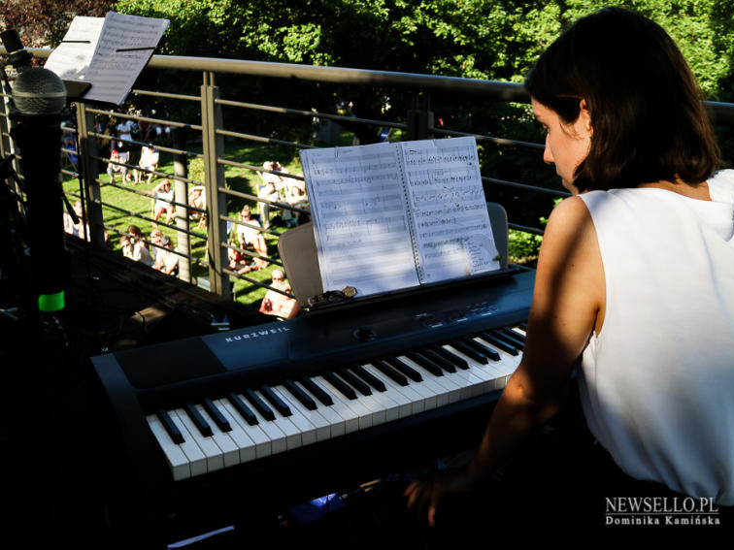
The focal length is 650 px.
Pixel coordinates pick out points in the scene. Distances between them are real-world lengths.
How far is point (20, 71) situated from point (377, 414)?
1.10m

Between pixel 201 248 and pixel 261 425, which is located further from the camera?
pixel 201 248

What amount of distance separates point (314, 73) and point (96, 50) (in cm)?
90

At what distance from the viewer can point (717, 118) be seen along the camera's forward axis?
1896 millimetres

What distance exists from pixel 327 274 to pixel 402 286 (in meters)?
0.21

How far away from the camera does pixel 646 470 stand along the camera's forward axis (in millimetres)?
1189

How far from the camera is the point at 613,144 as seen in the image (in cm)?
121

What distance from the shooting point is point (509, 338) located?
66.0 inches

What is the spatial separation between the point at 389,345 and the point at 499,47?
15.3 metres

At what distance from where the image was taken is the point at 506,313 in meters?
1.74

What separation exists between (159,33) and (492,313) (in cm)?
171

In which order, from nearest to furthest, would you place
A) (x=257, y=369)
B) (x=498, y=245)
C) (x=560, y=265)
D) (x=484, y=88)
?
(x=560, y=265), (x=257, y=369), (x=498, y=245), (x=484, y=88)

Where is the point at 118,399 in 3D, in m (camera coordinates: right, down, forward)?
(-0.49, 0.24, 1.27)

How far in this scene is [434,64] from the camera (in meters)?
16.1

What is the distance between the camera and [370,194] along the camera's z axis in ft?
5.42

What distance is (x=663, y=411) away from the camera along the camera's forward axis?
3.73 feet

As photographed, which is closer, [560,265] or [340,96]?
[560,265]

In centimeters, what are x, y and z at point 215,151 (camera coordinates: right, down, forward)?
(-85, -69, 363)

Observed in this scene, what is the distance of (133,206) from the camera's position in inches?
640

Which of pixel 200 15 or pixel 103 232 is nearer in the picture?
pixel 103 232

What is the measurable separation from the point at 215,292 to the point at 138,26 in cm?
178

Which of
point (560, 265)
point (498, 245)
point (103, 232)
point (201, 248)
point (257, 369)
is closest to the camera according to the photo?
point (560, 265)

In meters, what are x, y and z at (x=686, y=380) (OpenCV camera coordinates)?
(0.55, 0.18, 1.13)
